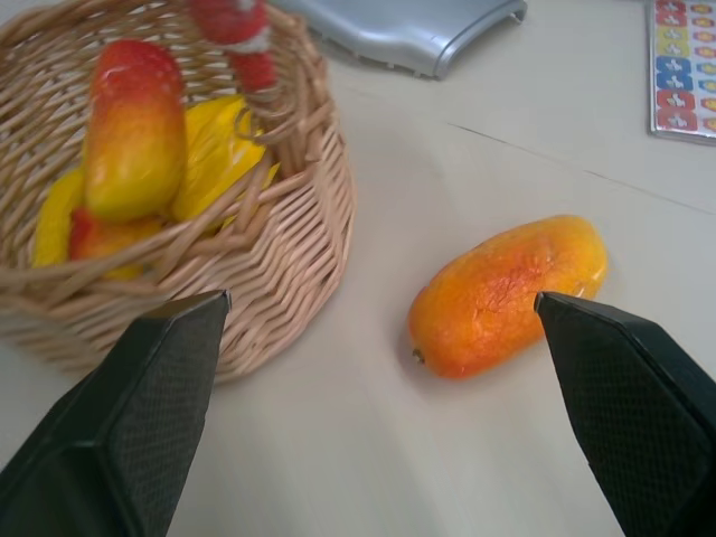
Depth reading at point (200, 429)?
Measured from the camera, point (200, 429) is 3.3 in away.
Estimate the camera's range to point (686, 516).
From the lens, point (686, 516) is about 2.3 in away.
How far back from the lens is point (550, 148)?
The range from the camera to point (550, 148) is 12.0 in.
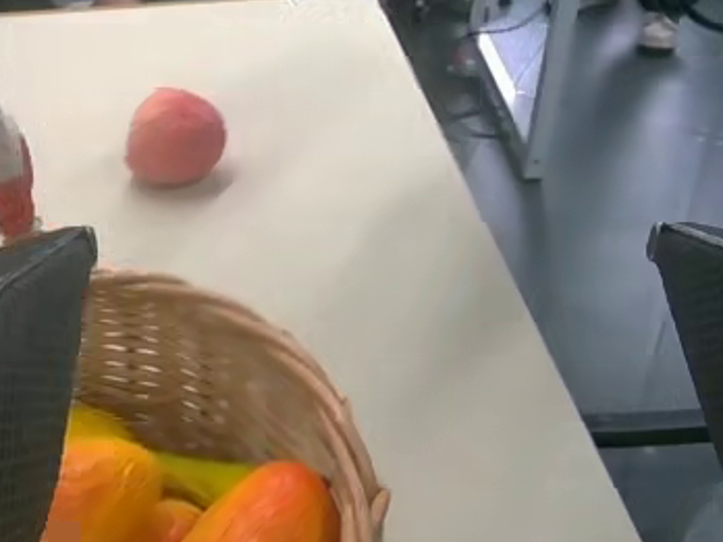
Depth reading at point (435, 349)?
Measured from the camera, point (435, 349) is 16.4 in away.
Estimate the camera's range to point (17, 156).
From the lens, point (17, 156) is about 9.1 in away.
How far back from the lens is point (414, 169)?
The range from the camera to point (414, 169) is 21.3 in.
